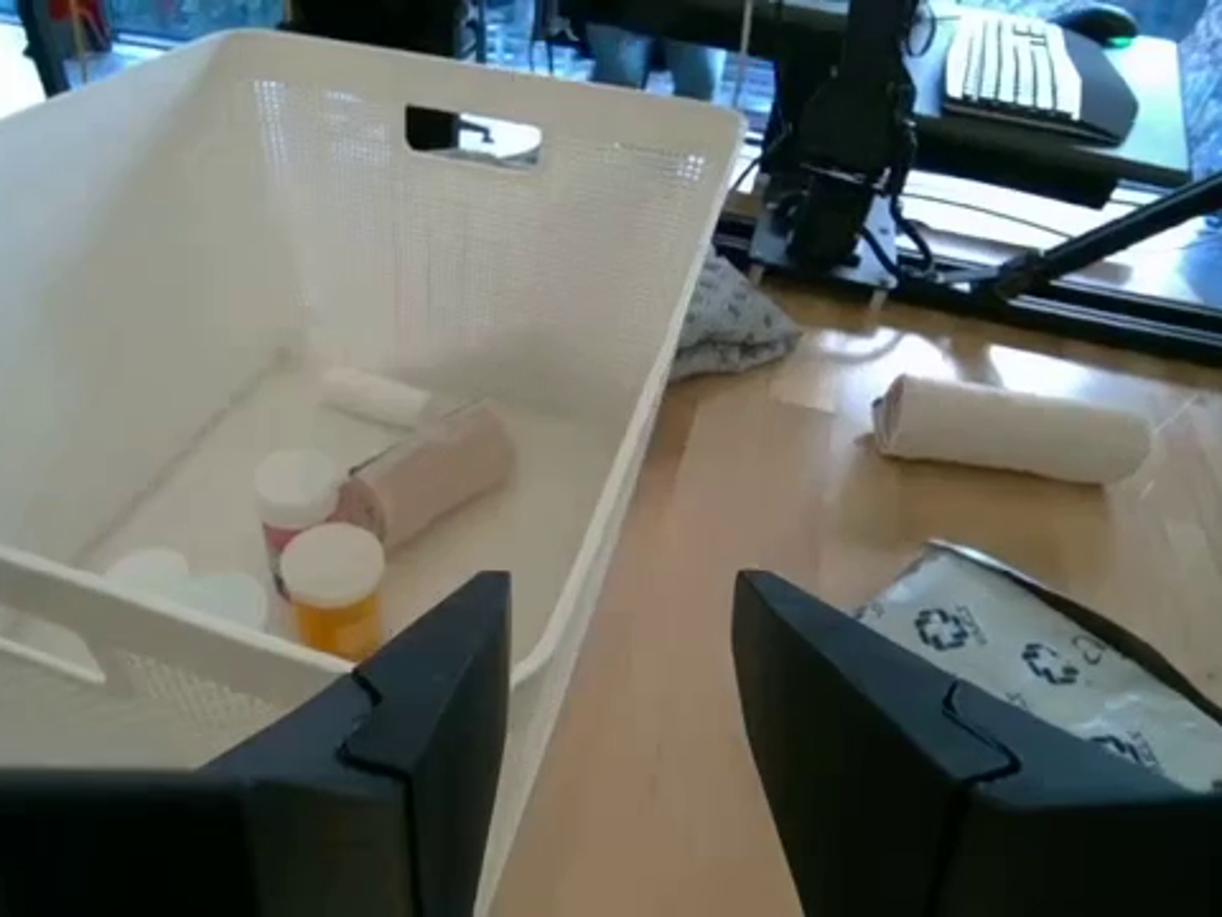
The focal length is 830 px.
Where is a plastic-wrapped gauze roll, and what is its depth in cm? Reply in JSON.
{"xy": [953, 421], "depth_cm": 54.7}
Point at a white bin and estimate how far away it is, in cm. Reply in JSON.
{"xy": [24, 329], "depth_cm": 37.2}
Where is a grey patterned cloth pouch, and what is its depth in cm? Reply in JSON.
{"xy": [1027, 645], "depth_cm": 38.2}
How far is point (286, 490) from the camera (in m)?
0.392
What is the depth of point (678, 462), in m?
0.542
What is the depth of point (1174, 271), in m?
0.755
